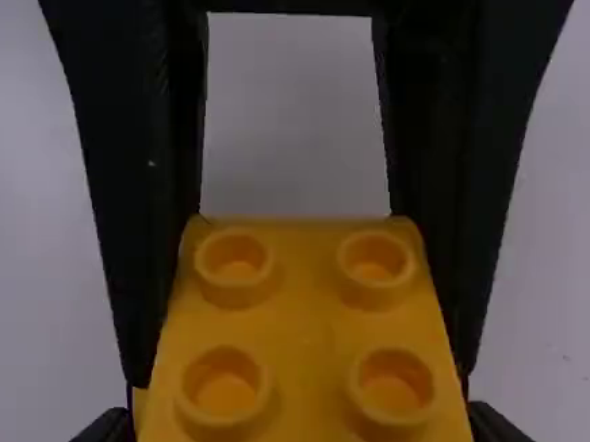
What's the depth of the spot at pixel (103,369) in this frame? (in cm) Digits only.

12.3

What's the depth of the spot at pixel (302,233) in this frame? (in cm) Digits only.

7.5

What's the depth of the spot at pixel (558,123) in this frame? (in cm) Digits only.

20.0

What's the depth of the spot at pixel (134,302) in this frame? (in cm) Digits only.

6.6

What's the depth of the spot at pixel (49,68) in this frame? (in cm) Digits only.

23.2

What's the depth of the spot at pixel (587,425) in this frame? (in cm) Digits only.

11.2

